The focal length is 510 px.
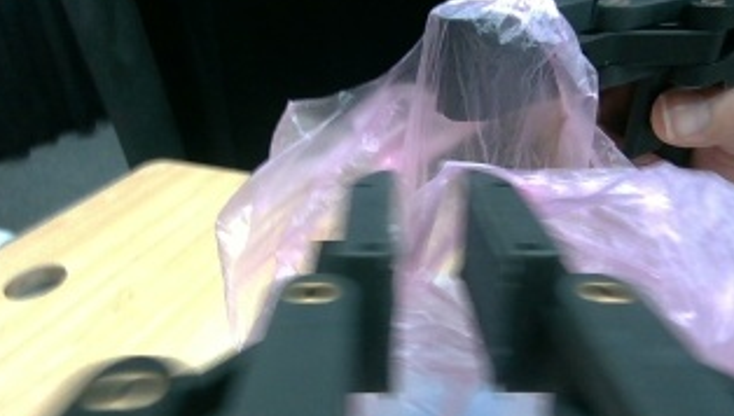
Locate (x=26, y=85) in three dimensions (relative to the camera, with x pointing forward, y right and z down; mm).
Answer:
(2313, -1514, -548)

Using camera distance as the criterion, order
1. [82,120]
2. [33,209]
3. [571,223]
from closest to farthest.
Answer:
[571,223] → [33,209] → [82,120]

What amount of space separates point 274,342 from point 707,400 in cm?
4.9

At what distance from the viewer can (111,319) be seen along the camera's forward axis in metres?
0.419

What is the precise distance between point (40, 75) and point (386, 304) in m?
2.786

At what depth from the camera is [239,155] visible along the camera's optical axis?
154.6 centimetres

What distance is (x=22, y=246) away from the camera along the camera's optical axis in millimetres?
521

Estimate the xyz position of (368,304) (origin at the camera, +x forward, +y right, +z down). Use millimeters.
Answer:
(82, 0, 16)

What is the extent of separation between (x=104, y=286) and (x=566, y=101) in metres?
0.452

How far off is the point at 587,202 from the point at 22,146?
277.3 cm

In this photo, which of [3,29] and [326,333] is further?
[3,29]

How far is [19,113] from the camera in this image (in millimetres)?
2310

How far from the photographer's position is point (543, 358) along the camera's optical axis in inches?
3.21

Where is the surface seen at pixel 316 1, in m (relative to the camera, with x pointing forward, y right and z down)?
(1.146, -0.112, -0.466)

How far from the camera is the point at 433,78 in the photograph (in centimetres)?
10.2

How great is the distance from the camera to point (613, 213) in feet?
0.338

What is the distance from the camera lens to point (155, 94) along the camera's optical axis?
152.1 cm

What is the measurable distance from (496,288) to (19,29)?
9.014ft

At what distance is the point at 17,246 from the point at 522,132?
564mm

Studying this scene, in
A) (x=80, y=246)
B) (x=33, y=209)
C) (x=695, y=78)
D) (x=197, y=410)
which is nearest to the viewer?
(x=197, y=410)

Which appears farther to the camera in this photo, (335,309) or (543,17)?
(543,17)

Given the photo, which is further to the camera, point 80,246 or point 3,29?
point 3,29

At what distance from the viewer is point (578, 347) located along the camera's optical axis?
0.065m
